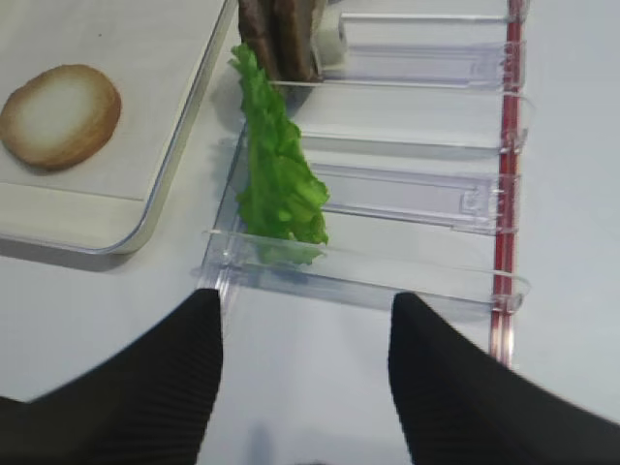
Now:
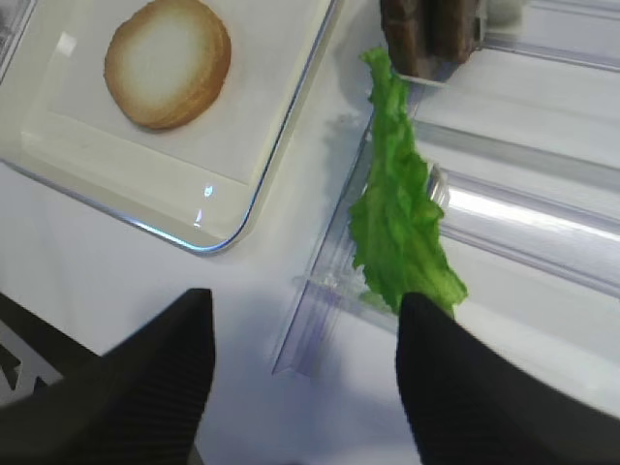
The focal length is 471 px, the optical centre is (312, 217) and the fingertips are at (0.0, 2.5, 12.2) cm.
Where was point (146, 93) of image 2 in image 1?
[40, 137]
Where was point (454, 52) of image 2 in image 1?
[298, 65]
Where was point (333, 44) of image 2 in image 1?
[209, 93]
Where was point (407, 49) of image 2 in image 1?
[263, 61]
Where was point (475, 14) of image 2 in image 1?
[309, 44]
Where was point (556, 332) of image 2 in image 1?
[410, 260]
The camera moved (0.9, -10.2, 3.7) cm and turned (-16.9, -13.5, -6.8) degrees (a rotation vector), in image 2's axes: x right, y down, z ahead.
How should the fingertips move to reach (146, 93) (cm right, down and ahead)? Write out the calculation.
Match in image 1: (40, 137)
Lens distortion: small
With the camera's turn undone = (40, 137) rotated by (16.9, 13.5, 6.8) degrees = (172, -28)
Parallax in y = -28 − 93 = -121 px
Pixels from centre = -28 − 217 = -245 px
Depth = (focal length × move down − pixels from centre × move ahead) ÷ parallax = (471 × (-10.2) − (-245) × 3.7) ÷ (-121) = (-4804.2 − (-906.5)) ÷ (-121) = -3897.7 ÷ (-121) = 32.2 cm
Right of the camera = (x − centre x) × depth ÷ focal length = (146 − 312) × 32.2 ÷ 471 = -11.3 cm
Down from the camera = (y − centre y) × depth ÷ focal length = (93 − 217) × 32.2 ÷ 471 = -8.5 cm
Offset = (right, down, depth) − fingertips = (-11.3, -8.5, 32.2) − (0.0, 2.5, 12.2) = (-11.3, -11.0, 20.0) cm
Between the fingers? no
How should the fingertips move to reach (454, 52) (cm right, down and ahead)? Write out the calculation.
Match in image 1: (298, 65)
Lens distortion: small
With the camera's turn undone = (298, 65) rotated by (16.9, 13.5, 6.8) degrees = (449, -111)
Parallax in y = -111 − 52 = -163 px
Pixels from centre = -111 − 217 = -328 px
Depth = (focal length × move down − pixels from centre × move ahead) ÷ parallax = (471 × (-10.2) − (-328) × 3.7) ÷ (-163) = (-4804.2 − (-1213.6)) ÷ (-163) = -3590.6 ÷ (-163) = 22.0 cm
Right of the camera = (x − centre x) × depth ÷ focal length = (454 − 312) × 22.0 ÷ 471 = 6.6 cm
Down from the camera = (y − centre y) × depth ÷ focal length = (52 − 217) × 22.0 ÷ 471 = -7.7 cm
Offset = (right, down, depth) − fingertips = (6.6, -7.7, 22.0) − (0.0, 2.5, 12.2) = (6.6, -10.2, 9.8) cm
Between the fingers? no
